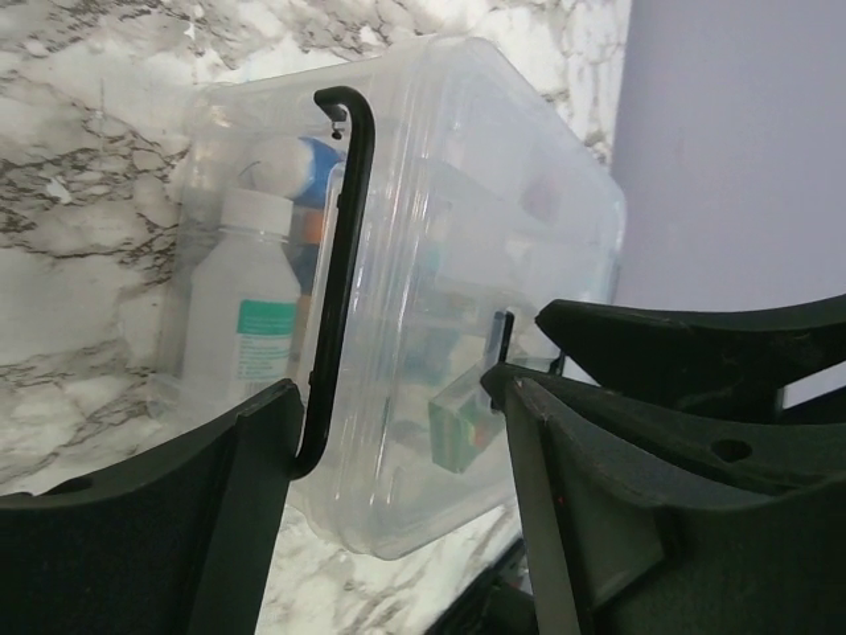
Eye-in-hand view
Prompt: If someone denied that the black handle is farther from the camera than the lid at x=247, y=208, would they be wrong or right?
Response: right

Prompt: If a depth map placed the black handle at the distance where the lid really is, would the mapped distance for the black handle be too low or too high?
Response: too high

